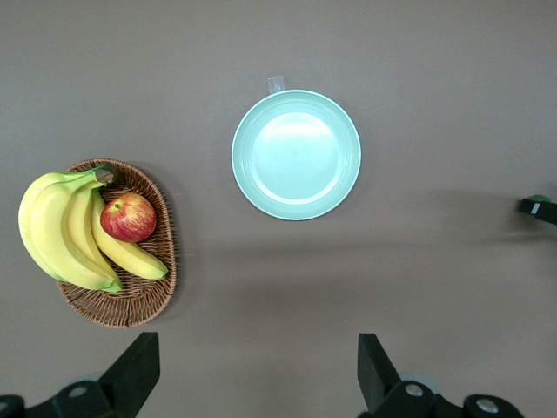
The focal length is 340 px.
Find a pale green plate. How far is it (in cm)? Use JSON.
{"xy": [296, 154], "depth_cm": 53.5}
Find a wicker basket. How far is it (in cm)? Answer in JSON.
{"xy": [131, 307], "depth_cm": 57.3}
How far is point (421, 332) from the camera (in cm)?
57.2
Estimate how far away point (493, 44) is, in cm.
50.6
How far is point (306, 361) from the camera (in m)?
0.59
